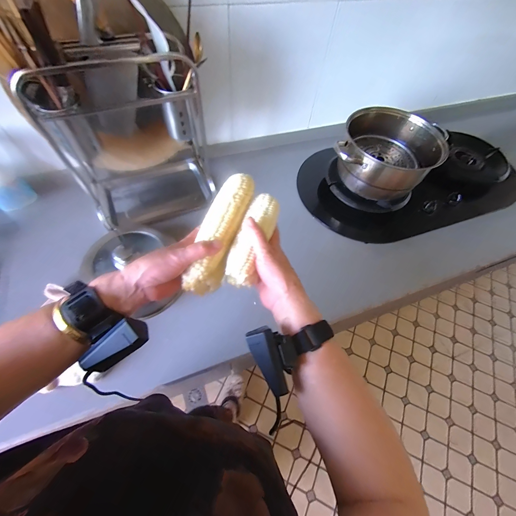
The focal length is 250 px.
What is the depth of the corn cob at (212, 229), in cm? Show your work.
Edge pixels: (240, 173), (195, 294)
Actual size ≈ 18.1 cm
Apparent size = √((240 − 195)² + (294 − 173)²) = 129 px
Depth = focal length × actual size ÷ apparent size = 250 × 18.1 ÷ 129 = 35.1 cm
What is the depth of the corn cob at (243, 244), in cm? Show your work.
Edge pixels: (269, 194), (235, 286)
Actual size ≈ 14.0 cm
Apparent size = √((269 − 235)² + (286 − 194)²) = 98 px
Depth = focal length × actual size ÷ apparent size = 250 × 14.0 ÷ 98 = 35.7 cm
